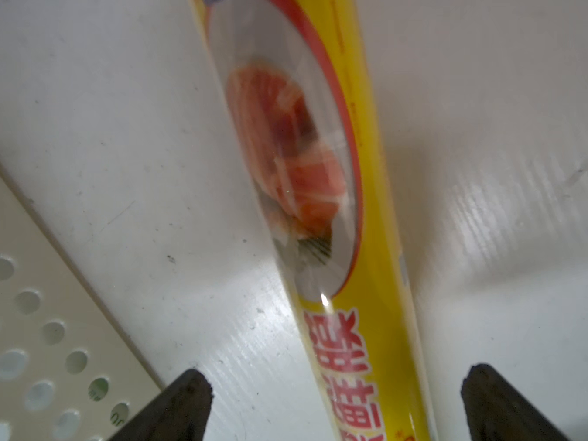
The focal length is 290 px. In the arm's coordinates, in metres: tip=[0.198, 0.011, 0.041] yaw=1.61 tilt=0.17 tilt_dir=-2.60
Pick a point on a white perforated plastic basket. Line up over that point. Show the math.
White perforated plastic basket: pixel (26, 379)
Where the gripper would land: (329, 388)
Gap right in the image ≈ -0.108 m
Gap up in the image ≈ -0.005 m (measured in the arm's xy plane; from this camera angle, the point appears above the landing spot)
Image right, in the arm's axes = (cos(yaw), sin(yaw)) = (cos(1.61), sin(1.61)) = (-0.039, 0.999)
Image up, in the arm's axes = (-sin(yaw), cos(yaw)) = (-0.999, -0.039)
Move = gap right × image right + gap up × image up = -0.108 × (-0.039, 0.999) + (-0.005) × (-0.999, -0.039) = (0.009, -0.108) m
Target = tip + move = (0.198, 0.011) + (0.009, -0.108) = (0.207, -0.097) m
Distance to move = √(0.009² + (-0.108)²) = 0.108 m
Lined up to begin with (within 0.02 m)? 0.108 ≥ 0.02, so no
